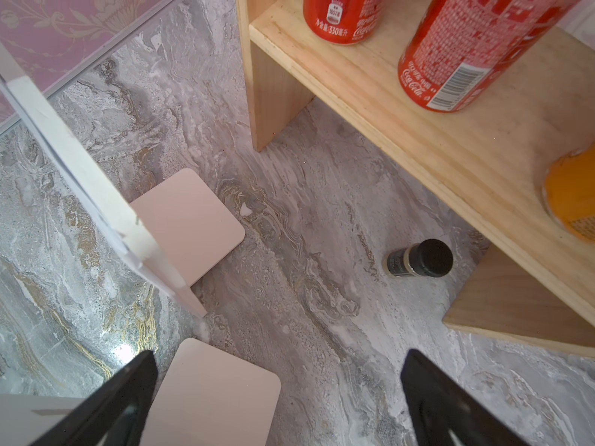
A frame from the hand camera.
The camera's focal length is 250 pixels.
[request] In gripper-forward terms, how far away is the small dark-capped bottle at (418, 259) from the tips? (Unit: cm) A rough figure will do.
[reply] Around 18 cm to go.
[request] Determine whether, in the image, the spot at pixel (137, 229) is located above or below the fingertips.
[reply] In the image, the spot at pixel (137, 229) is above the fingertips.
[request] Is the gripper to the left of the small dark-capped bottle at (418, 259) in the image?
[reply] Yep.
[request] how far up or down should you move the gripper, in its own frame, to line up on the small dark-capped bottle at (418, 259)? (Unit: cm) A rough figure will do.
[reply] The gripper should go 8 cm down.
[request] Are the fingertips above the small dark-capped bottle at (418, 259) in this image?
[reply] Nope.
